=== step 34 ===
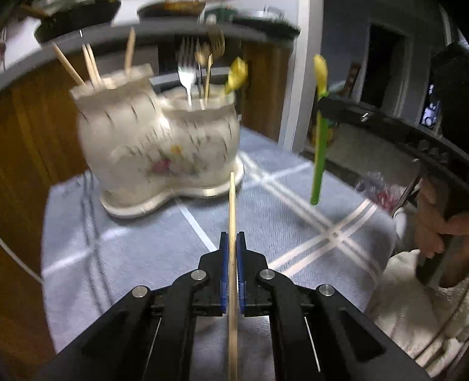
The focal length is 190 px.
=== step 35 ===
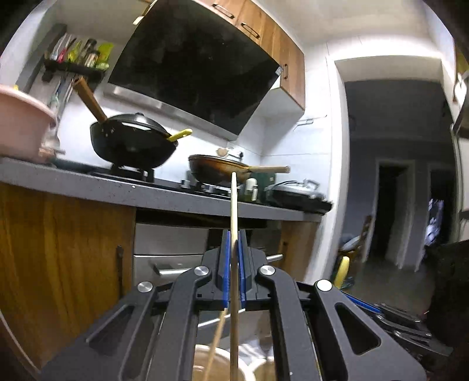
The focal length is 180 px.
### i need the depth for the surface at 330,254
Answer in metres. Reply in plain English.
Maybe 1.013 meters.

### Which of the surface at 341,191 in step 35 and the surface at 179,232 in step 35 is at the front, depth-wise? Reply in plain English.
The surface at 179,232 in step 35, by the look of it.

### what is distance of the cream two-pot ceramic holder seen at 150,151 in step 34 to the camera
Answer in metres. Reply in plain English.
The cream two-pot ceramic holder seen at 150,151 in step 34 sits about 0.154 meters away.

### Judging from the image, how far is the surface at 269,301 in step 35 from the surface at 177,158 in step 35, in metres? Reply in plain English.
approx 1.024 meters

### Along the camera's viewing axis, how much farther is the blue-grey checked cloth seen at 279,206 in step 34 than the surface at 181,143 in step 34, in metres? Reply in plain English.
by 0.057 meters

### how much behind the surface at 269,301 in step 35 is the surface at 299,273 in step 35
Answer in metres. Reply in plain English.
That's about 0.887 meters.

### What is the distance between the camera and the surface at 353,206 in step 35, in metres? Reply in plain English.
I'd estimate 2.911 meters.

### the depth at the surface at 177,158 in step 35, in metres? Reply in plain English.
Depth: 1.003 meters.

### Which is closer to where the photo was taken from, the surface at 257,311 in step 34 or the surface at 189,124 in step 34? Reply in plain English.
The surface at 257,311 in step 34 is closer.

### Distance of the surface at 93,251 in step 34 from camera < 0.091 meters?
Nope

